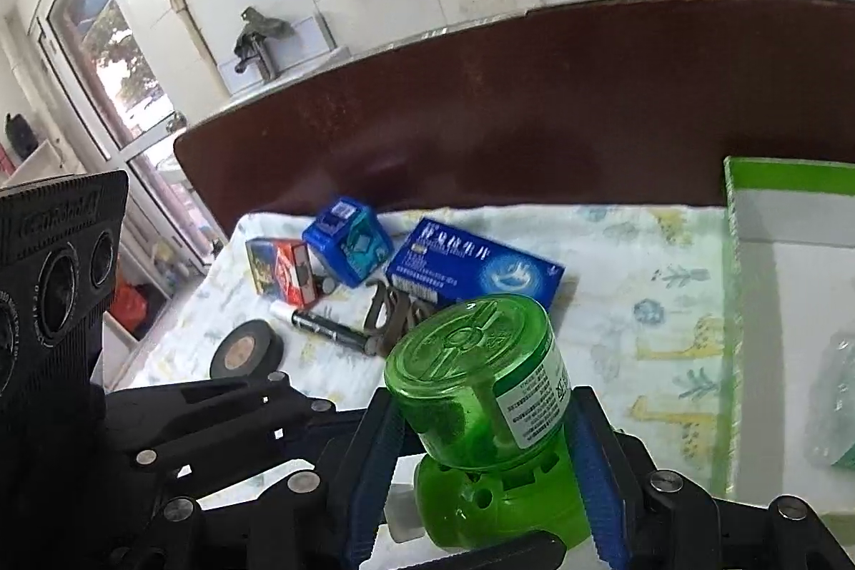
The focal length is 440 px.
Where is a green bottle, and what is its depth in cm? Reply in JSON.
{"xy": [477, 377], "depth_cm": 9.3}
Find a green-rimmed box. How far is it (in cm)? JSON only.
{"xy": [811, 226], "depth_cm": 23.3}
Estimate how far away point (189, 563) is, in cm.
4.8
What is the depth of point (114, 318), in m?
1.642
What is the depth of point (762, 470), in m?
0.170
